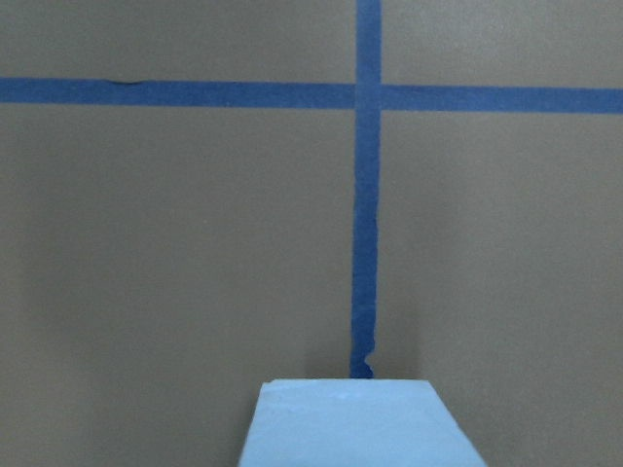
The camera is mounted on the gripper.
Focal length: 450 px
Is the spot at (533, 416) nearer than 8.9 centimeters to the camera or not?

No

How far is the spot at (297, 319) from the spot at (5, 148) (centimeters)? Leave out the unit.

13.8

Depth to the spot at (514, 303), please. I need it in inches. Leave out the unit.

7.2

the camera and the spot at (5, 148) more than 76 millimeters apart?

Yes

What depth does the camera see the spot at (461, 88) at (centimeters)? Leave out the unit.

18.1

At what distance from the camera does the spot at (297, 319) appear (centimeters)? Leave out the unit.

18.4

